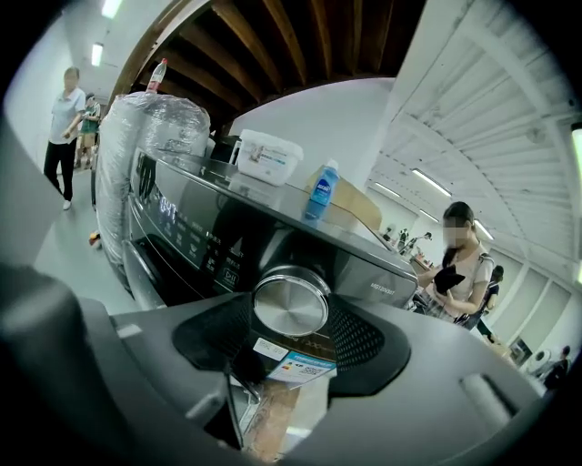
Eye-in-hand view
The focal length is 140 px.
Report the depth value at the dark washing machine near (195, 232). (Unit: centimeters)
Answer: 12.5 cm
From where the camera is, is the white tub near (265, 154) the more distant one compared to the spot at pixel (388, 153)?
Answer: No
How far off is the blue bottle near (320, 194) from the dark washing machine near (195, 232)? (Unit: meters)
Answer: 0.283 m
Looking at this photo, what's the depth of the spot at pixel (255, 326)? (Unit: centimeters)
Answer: 12.8 cm
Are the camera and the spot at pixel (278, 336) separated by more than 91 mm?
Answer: Yes
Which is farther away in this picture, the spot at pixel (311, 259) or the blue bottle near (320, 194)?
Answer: The blue bottle near (320, 194)
